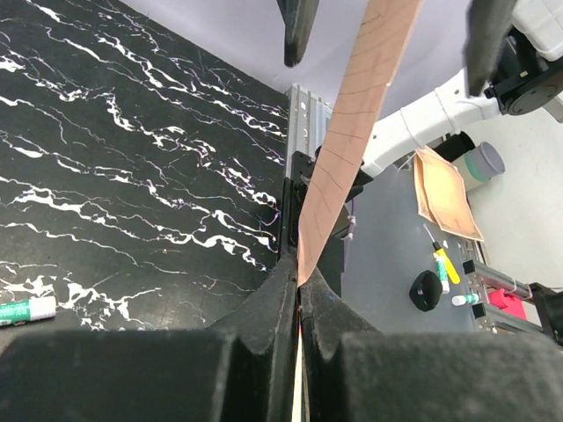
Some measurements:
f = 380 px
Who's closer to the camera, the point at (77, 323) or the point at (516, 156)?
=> the point at (77, 323)
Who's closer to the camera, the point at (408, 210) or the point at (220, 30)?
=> the point at (220, 30)
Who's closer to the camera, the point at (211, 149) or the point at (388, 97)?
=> the point at (211, 149)
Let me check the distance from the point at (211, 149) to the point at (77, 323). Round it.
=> 32 cm
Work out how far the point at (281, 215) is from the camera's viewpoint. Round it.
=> 63 cm
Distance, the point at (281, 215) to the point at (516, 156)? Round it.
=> 252 cm
